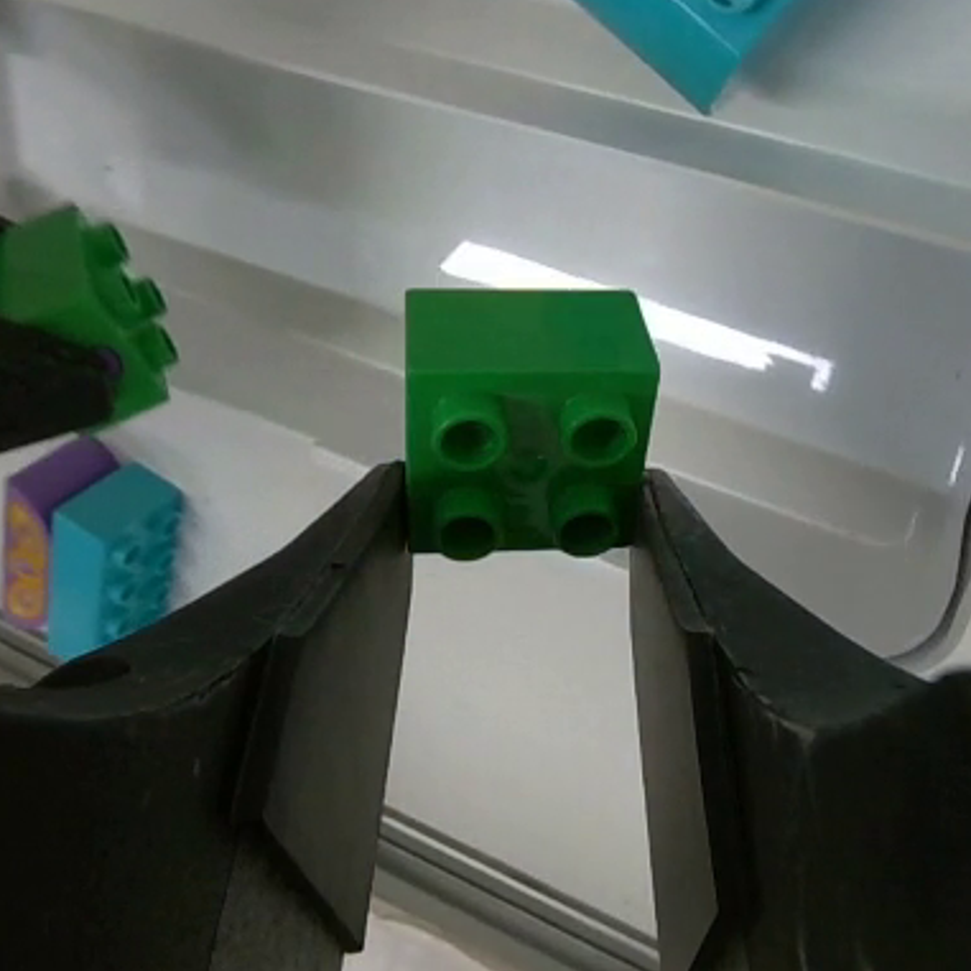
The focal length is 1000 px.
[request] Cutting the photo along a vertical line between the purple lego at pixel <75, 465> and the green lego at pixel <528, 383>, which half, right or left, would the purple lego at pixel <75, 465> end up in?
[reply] left
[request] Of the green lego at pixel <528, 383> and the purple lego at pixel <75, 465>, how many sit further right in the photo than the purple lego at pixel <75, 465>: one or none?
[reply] one
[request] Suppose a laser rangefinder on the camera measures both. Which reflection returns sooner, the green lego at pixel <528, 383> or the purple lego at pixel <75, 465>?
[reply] the green lego
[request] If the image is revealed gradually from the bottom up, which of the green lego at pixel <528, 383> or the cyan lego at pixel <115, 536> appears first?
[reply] the cyan lego
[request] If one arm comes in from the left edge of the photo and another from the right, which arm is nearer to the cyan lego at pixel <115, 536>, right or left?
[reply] left
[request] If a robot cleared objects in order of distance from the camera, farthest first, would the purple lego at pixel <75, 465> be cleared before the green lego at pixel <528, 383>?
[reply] yes
